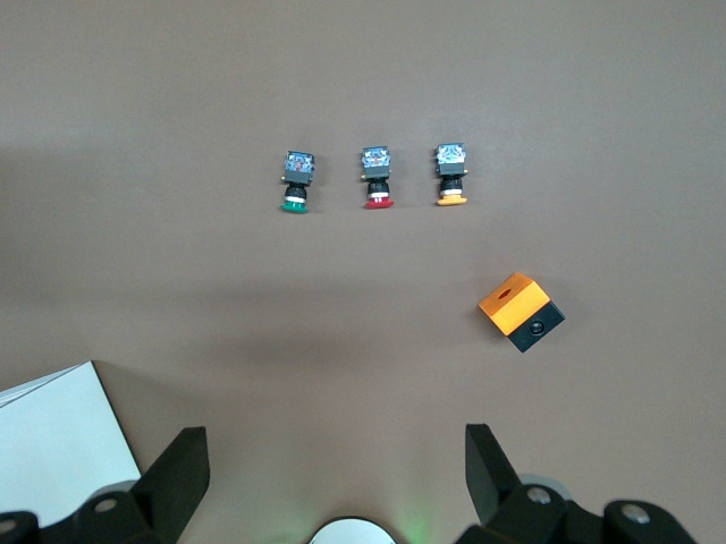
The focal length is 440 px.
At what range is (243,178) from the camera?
61.5cm

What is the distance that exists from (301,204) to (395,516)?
0.508 metres

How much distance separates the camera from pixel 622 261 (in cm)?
60.9

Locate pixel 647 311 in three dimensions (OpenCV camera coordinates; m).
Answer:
(0.400, 0.053, 0.619)

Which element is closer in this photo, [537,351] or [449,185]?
[449,185]

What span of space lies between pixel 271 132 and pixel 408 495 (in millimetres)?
586

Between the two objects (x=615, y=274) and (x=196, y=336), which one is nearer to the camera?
(x=615, y=274)

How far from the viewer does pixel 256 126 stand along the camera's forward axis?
1.977 ft

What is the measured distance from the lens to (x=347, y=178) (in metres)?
0.609

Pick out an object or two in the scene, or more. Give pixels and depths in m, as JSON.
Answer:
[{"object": "cabinet", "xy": [57, 435], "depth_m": 0.562}]

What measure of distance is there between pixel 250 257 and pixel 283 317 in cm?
10.0

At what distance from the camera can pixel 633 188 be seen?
592 millimetres

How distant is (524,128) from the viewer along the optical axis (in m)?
0.587

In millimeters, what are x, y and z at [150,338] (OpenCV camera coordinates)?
(-326, 98, 660)

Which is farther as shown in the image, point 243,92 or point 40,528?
point 243,92

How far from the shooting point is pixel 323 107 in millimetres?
594

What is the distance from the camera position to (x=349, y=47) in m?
0.579

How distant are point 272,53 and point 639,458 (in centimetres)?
79.1
